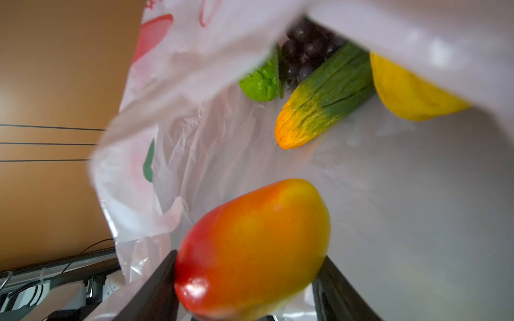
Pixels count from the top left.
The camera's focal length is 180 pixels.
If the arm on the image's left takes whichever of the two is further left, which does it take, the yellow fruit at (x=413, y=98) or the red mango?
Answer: the red mango
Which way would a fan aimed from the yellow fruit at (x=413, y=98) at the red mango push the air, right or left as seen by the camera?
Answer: left
